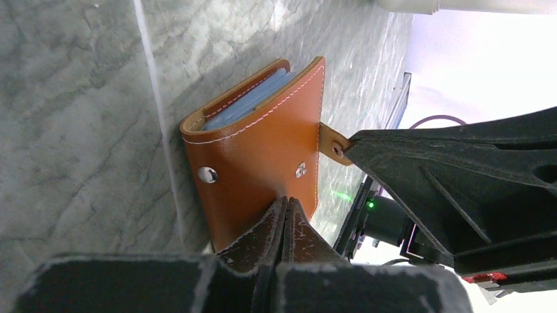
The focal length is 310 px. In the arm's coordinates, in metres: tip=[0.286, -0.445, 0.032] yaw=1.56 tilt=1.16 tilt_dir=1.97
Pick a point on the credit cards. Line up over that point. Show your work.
Credit cards: pixel (244, 101)
Where the gripper would land: (253, 192)
Offset right in the image ≈ -0.014 m
Offset up in the image ≈ 0.053 m
Image right, in the arm's axes = (cos(yaw), sin(yaw)) = (cos(1.56), sin(1.56)) = (0.011, 1.000)
Image up, in the arm's axes = (-sin(yaw), cos(yaw)) = (-1.000, 0.011)
Move = offset right × image right + offset up × image up = -0.014 × (0.011, 1.000) + 0.053 × (-1.000, 0.011) = (-0.053, -0.013) m
New position = tip + move = (0.286, -0.445) + (-0.053, -0.013) = (0.233, -0.458) m
Length of the move = √((-0.053)² + (-0.013)²) = 0.055 m
Already lined up (within 0.02 m)? 0.055 ≥ 0.02, so no
